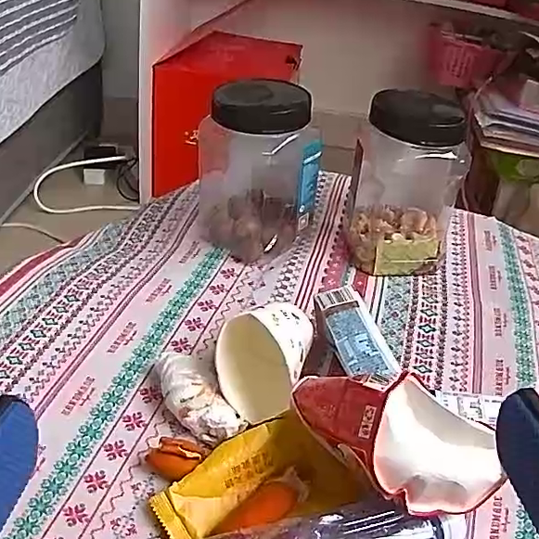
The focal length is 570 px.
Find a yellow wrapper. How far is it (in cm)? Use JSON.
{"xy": [194, 505], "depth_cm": 32.4}
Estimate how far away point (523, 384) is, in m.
0.442
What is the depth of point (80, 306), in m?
0.491
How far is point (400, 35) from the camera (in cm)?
131.2
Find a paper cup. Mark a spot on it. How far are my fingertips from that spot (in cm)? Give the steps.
Where the fingertips would meet: at (267, 391), depth ≈ 13.1 cm
Paper cup: at (261, 346), depth ≈ 37.3 cm
Ahead = object depth - fingertip depth = 37.3 - 13.1 = 24.2 cm
Right of the fingertips ≈ -0.4 cm
Down from the fingertips ≈ 3.4 cm
Total distance = √(ahead² + right² + down²) = √(24.2² + (-0.4)² + 3.4²) = 24.4 cm
